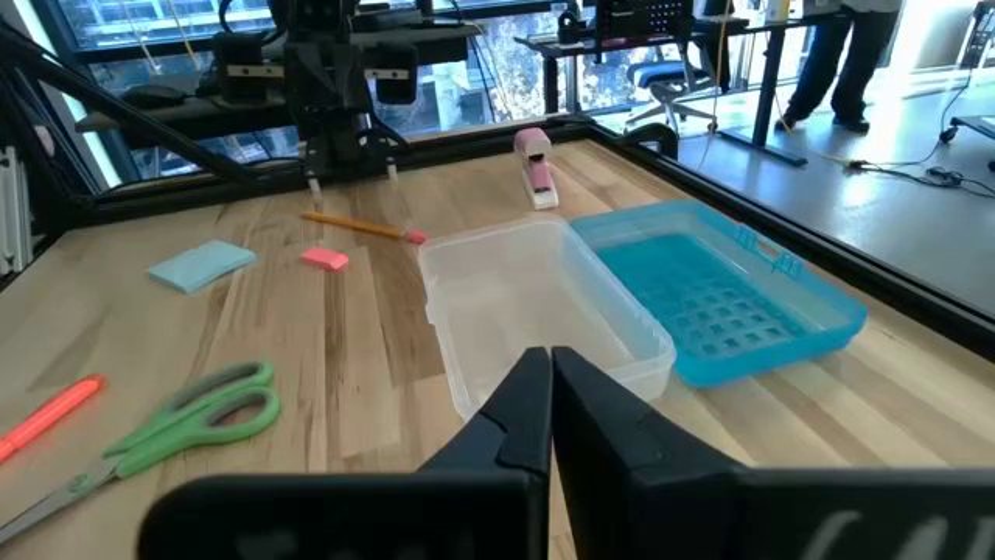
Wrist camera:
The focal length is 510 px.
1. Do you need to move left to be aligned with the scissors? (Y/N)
Y
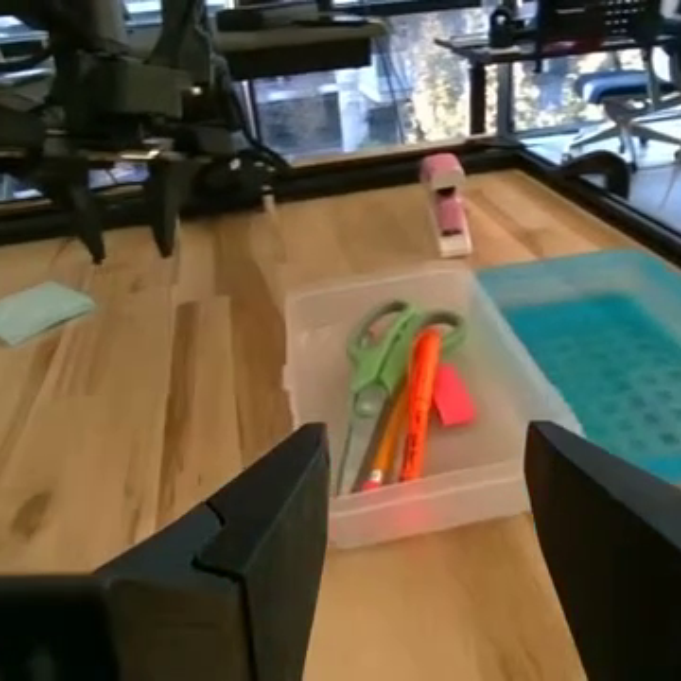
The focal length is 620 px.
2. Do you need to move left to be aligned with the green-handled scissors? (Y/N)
Y
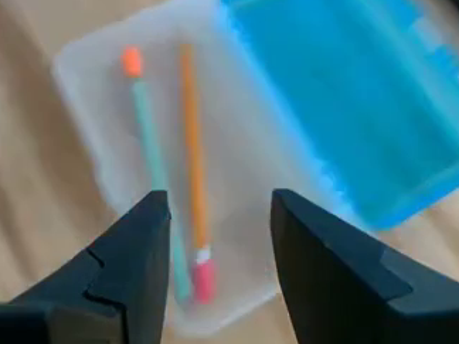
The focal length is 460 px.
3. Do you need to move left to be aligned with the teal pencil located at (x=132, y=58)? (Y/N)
Y
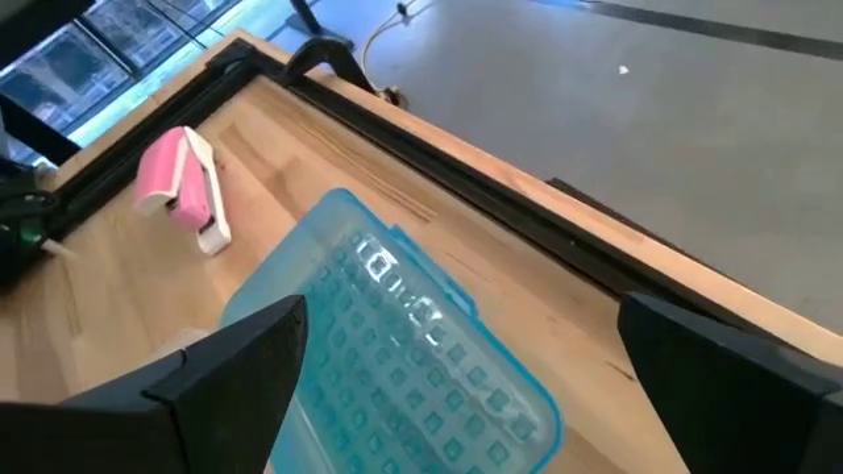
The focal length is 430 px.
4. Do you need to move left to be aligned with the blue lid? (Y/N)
Y
